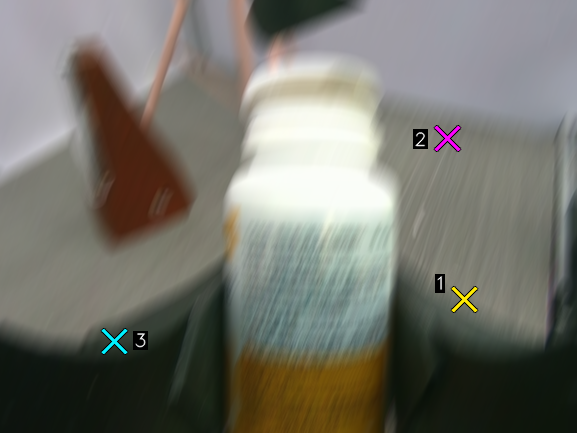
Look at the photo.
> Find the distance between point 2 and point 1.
approximately 309 millimetres
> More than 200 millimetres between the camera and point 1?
yes
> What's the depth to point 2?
approximately 597 millimetres
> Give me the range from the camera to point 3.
approximately 70 millimetres
